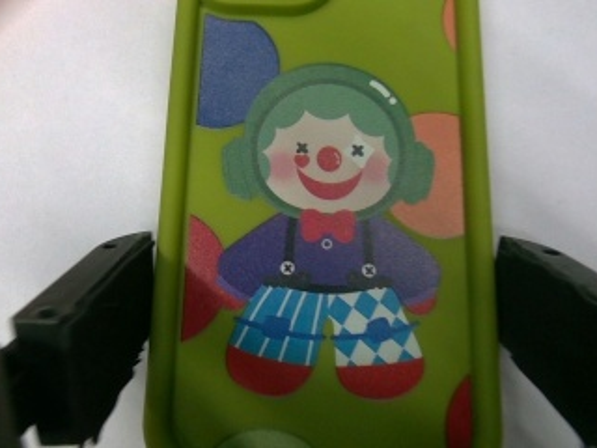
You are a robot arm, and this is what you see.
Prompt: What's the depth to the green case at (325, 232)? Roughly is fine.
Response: 7 centimeters

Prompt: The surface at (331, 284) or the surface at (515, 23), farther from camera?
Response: the surface at (515, 23)

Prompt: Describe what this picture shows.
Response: A green phone case decorated with a cartoon clown lies on a white surface between two black gripper fingers.

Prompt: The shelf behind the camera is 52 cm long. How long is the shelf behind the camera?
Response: 52 cm

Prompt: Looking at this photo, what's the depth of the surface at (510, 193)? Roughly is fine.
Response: 10 centimeters

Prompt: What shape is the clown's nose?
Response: The clown's nose is round.

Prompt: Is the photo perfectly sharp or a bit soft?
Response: A bit soft

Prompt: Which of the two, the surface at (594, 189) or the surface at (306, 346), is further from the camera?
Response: the surface at (594, 189)

